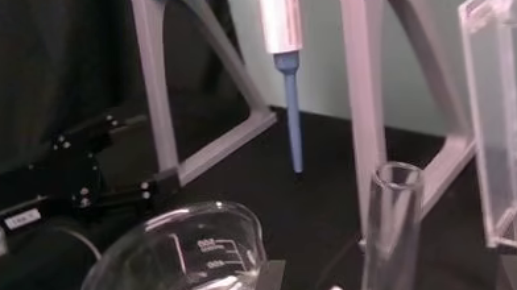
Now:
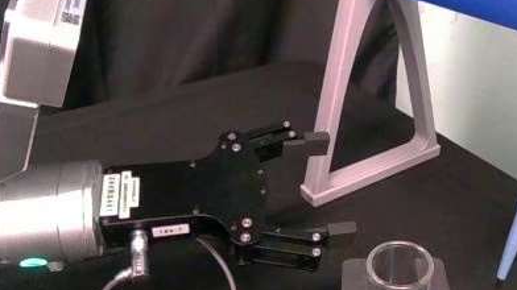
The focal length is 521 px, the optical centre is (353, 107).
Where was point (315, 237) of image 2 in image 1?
[144, 186]
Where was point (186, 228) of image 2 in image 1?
[36, 213]
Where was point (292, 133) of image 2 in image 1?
[115, 123]
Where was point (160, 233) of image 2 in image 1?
[15, 224]
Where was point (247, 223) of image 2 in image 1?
[84, 191]
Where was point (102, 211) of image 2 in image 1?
out of view
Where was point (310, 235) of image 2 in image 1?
[139, 185]
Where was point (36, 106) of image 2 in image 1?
out of view
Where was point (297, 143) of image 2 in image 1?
[121, 129]
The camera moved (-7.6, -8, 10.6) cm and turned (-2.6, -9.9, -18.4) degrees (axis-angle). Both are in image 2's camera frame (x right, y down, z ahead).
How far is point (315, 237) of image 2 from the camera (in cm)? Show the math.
In image 1: (144, 186)
Lens distortion: small
Without the rotation = (144, 186) rotated by (2.6, 9.9, 18.4) degrees = (232, 107)
Parallax in y = 107 - 237 = -130 px
Pixels from centre = 107 - 107 = 0 px
Depth = (focal length · move down - pixels from centre · move ahead) / parallax = (521 · (-8) - 0 · 10.6) / (-130) = (-4168 - 0) / (-130) = -4168 / (-130) = 32.1 cm
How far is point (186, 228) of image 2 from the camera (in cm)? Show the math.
In image 1: (36, 213)
Lens distortion: small
Without the rotation = (36, 213) rotated by (2.6, 9.9, 18.4) degrees = (137, 99)
Parallax in y = 99 - 228 = -129 px
Pixels from centre = 99 - 107 = -8 px
Depth = (focal length · move down - pixels from centre · move ahead) / parallax = (521 · (-8) - (-8) · 10.6) / (-129) = (-4168 - (-84.8)) / (-129) = -4083.2 / (-129) = 31.7 cm
